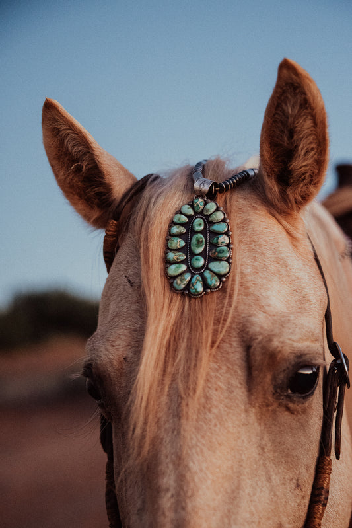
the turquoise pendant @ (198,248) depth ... 57 centimeters
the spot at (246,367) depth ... 52 centimeters
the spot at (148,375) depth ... 53 centimeters
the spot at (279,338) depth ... 52 centimeters
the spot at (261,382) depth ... 52 centimeters
